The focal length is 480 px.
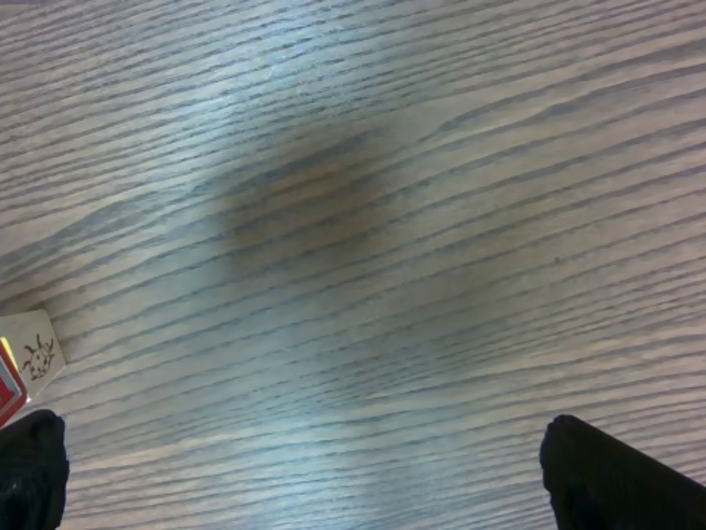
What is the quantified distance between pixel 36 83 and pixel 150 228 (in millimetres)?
72

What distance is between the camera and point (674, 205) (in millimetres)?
217

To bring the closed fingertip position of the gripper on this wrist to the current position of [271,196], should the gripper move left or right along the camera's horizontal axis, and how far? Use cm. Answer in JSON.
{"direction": "left", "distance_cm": 2.7}

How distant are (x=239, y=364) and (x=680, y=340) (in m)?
0.208

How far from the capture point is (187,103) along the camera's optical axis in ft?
0.613

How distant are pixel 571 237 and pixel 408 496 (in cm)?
15.2

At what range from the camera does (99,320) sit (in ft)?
0.685

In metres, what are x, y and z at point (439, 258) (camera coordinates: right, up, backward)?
(0.037, 0.003, -0.215)

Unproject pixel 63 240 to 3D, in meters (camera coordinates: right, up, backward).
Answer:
(-0.126, 0.011, -0.197)

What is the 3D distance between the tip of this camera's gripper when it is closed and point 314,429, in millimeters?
147

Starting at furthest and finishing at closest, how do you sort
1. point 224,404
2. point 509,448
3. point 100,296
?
point 509,448 → point 224,404 → point 100,296

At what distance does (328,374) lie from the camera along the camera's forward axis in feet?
0.742

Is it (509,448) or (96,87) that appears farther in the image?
(509,448)

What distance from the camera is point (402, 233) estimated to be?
0.210m

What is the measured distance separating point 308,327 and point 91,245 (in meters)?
0.102

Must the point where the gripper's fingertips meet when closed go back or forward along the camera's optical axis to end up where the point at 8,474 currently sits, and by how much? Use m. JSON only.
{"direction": "back", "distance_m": 0.021}

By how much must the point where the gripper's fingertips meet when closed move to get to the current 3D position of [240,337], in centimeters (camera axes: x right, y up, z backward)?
(-4.4, 0.1, -12.2)

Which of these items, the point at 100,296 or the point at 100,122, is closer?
the point at 100,122

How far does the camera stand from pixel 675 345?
0.237m

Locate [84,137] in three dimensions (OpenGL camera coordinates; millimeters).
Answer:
(-110, 52, -187)

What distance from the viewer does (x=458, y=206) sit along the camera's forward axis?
0.685 feet

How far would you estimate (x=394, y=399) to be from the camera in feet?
0.765

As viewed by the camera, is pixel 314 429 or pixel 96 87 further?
pixel 314 429

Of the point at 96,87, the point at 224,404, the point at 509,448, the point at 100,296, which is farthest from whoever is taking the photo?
the point at 509,448

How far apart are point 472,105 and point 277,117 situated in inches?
3.13

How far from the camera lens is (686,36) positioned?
0.647ft

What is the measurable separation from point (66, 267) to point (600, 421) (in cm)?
26.4
